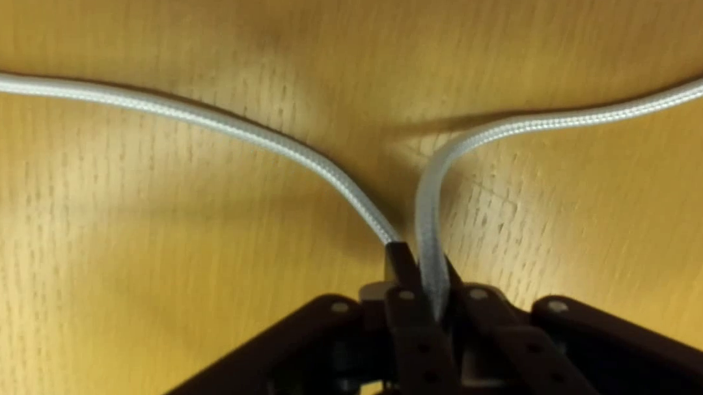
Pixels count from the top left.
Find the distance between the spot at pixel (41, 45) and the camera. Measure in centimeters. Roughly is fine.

16 centimetres

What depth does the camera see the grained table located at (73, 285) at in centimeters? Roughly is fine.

18 centimetres

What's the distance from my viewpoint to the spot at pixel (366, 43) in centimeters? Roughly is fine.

16 centimetres

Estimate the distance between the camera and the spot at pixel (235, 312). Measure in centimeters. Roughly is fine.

19 centimetres

